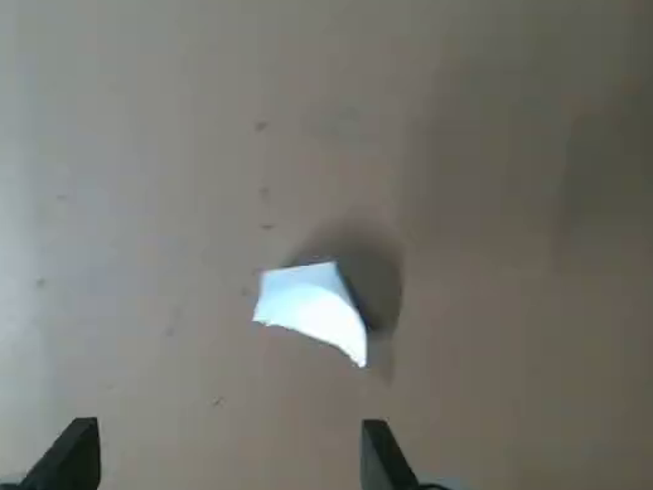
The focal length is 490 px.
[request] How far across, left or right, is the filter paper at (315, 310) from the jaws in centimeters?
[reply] 4 to the right
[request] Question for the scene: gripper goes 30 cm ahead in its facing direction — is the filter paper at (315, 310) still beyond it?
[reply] No
